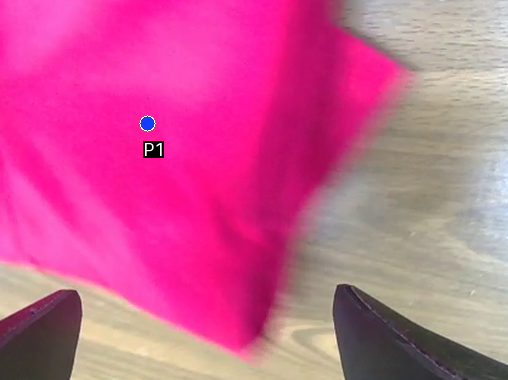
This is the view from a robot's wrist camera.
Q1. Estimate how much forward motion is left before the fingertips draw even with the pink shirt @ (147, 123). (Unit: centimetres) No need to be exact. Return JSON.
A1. {"result_cm": 8}

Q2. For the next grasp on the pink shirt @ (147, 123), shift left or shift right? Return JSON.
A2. {"result": "left"}

